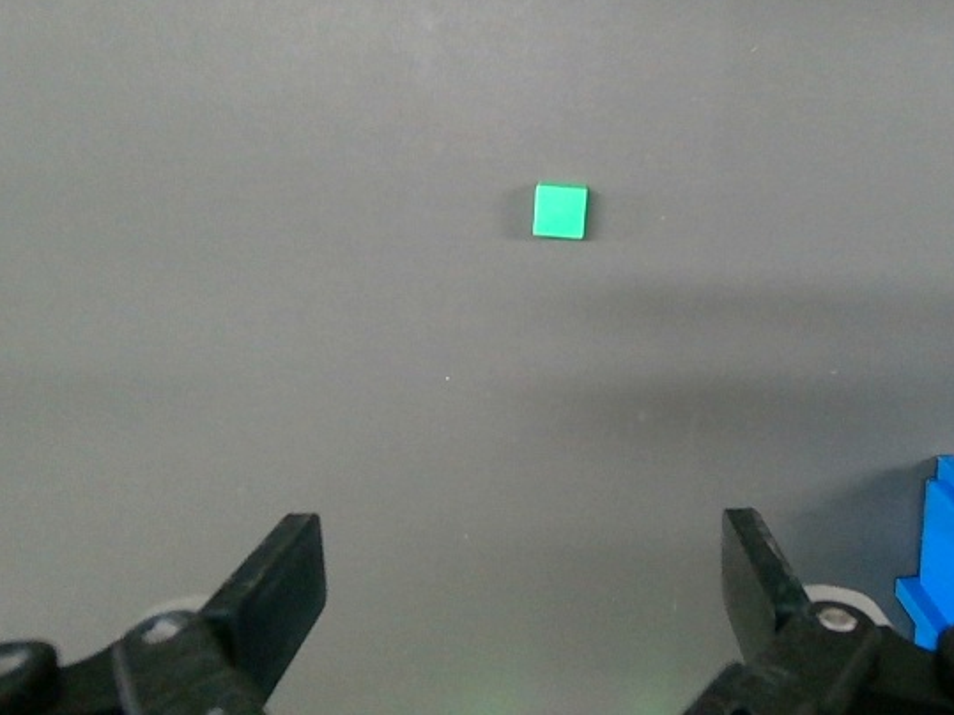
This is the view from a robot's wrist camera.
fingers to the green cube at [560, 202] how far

35.3 centimetres

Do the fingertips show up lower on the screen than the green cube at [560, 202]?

yes

